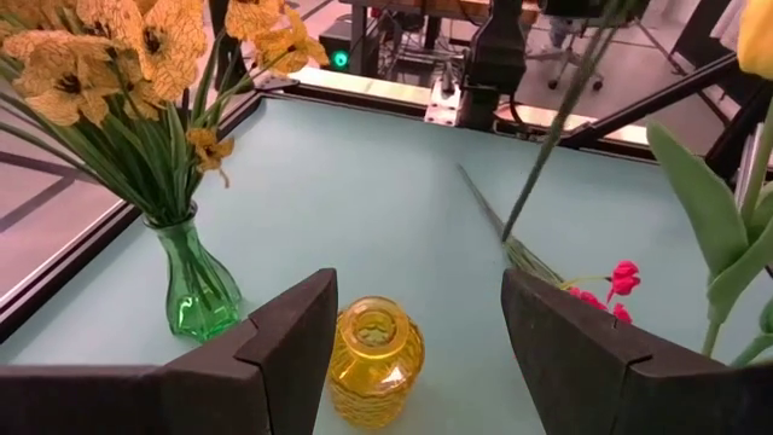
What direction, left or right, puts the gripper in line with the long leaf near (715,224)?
right
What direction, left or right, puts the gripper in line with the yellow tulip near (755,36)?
right
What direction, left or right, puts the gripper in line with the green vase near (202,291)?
left
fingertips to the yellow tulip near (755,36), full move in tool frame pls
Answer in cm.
11.5 cm right, 6.9 cm up, 5.0 cm forward
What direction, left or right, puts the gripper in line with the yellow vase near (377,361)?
left
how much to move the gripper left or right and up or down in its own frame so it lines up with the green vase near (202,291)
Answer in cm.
16.6 cm left, 11.1 cm down
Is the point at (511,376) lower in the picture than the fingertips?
yes
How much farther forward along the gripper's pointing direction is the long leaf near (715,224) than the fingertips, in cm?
about 6.3 cm
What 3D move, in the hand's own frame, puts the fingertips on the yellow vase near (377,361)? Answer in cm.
1.8 cm left, 11.0 cm down, 10.1 cm forward
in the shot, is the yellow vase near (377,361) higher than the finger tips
no
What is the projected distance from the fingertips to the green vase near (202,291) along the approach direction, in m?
about 0.187 m
